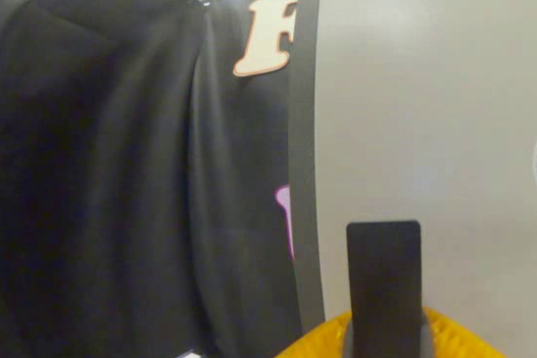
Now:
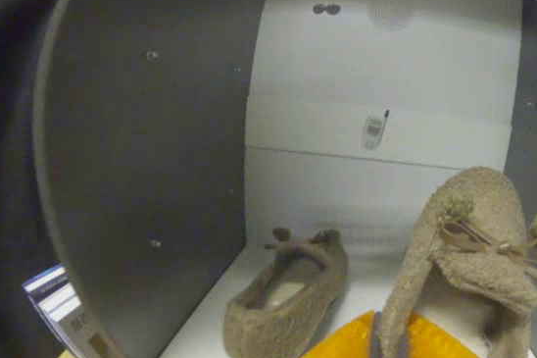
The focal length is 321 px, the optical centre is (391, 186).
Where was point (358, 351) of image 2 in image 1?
on the gripper
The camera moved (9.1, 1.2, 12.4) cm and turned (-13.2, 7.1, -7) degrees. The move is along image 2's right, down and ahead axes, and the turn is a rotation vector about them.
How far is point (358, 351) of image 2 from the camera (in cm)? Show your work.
Same point in image 1: it moves with the camera, so can't triangulate
Estimated depth ≈ 10.4 cm
